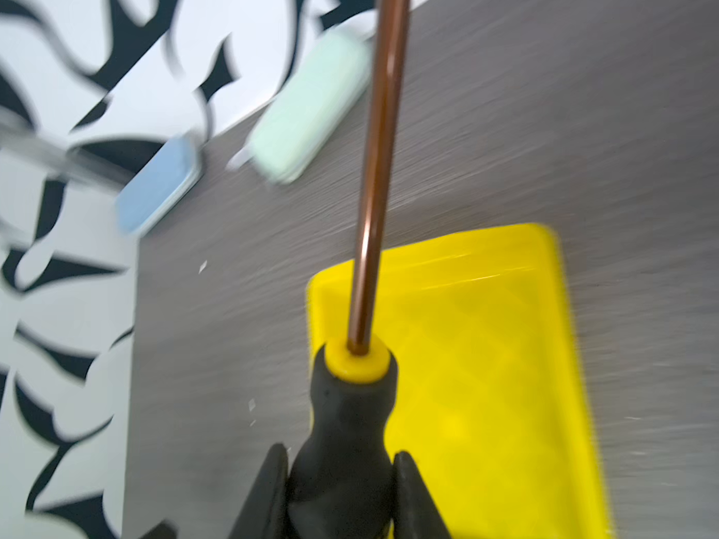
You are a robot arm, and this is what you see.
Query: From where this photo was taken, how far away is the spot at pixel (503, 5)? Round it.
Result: Looking through the camera, the spot at pixel (503, 5) is about 13 in away.
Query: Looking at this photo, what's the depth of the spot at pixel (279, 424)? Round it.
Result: From where the picture was taken, the spot at pixel (279, 424) is about 15 in away.
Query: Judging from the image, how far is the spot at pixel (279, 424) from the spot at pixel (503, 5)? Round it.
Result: The direct distance between the spot at pixel (279, 424) and the spot at pixel (503, 5) works out to 18 in.
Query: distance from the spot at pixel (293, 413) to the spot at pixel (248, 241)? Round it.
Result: distance from the spot at pixel (293, 413) to the spot at pixel (248, 241) is roughly 8 in
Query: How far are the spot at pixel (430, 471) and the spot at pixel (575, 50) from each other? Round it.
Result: Between the spot at pixel (430, 471) and the spot at pixel (575, 50), the distance is 14 in.
